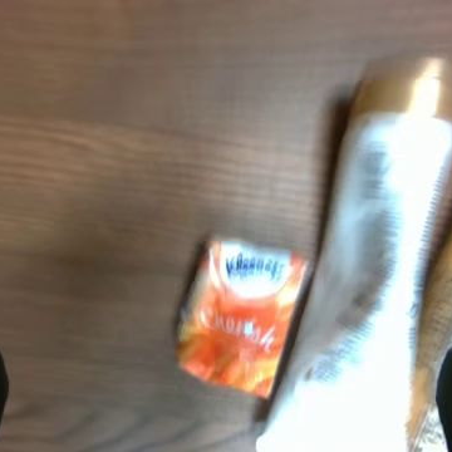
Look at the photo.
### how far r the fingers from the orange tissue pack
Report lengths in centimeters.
10.5 cm.

